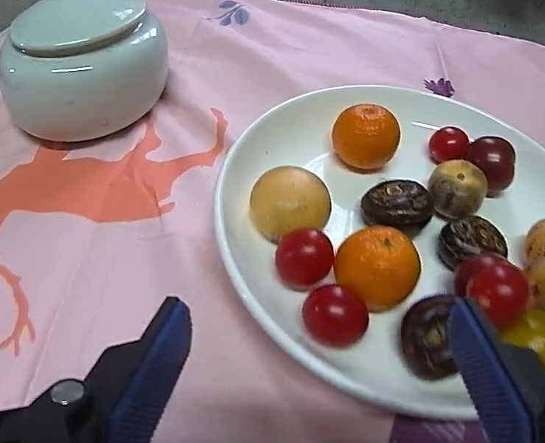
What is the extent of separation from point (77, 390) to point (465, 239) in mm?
223

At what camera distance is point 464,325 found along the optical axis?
0.343 feet

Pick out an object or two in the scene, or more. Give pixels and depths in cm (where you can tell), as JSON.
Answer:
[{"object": "white plate", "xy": [244, 248], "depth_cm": 23.8}, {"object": "pale lidded ceramic jar", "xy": [84, 68], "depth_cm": 27.1}, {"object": "round pink-clothed table", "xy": [95, 342]}]

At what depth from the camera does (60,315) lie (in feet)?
0.72

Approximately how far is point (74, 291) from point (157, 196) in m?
0.08

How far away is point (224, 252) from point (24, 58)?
0.20 m

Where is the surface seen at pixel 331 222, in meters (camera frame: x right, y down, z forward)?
(0.036, 0.001, 0.277)

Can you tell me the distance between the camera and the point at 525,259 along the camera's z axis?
0.25 metres

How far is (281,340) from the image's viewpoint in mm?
192

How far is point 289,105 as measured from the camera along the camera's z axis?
30.7 cm

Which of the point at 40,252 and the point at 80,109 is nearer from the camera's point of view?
the point at 40,252

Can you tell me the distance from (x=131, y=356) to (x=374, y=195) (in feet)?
0.66

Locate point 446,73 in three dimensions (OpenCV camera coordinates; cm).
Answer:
(16.8, -14.3, 40.1)

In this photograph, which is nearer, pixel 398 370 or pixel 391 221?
pixel 398 370

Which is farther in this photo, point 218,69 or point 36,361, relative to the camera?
point 218,69

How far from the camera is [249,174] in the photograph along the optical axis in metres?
0.27

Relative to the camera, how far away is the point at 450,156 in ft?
1.00

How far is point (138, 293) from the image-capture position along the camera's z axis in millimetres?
234
